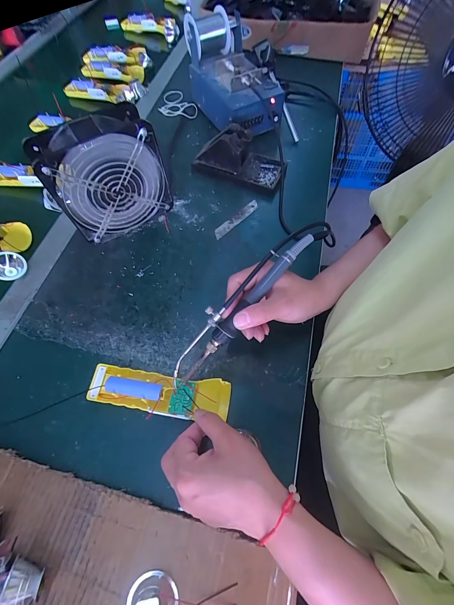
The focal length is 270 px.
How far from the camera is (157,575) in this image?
244 mm

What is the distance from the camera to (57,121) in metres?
0.532

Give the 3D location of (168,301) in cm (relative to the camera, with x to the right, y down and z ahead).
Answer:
(-8.3, -0.1, 37.8)

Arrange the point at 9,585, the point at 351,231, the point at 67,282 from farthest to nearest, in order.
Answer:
the point at 351,231 → the point at 67,282 → the point at 9,585

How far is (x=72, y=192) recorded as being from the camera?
0.335 m

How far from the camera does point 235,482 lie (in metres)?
0.211

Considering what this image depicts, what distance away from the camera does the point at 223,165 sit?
466 mm

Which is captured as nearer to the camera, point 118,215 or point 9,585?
point 9,585

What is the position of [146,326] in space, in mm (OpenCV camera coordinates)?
(-110, 32, 364)

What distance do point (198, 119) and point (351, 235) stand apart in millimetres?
983

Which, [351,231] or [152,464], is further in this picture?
[351,231]

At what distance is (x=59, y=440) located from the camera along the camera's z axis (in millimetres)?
304

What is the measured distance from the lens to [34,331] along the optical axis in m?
0.363

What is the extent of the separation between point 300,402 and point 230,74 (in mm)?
561

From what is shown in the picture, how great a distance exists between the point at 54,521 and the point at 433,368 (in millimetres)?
363

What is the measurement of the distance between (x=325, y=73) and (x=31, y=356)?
0.843 metres

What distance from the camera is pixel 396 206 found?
30.0cm

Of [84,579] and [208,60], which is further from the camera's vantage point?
[208,60]

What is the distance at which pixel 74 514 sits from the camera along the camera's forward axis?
0.266m

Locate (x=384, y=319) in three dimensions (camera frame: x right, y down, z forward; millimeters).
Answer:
(135, 15, 228)

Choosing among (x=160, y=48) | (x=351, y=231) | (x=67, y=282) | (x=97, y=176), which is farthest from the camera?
(x=351, y=231)

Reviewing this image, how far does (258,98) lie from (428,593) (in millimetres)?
622

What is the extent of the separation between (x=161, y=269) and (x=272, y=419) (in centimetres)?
25.7
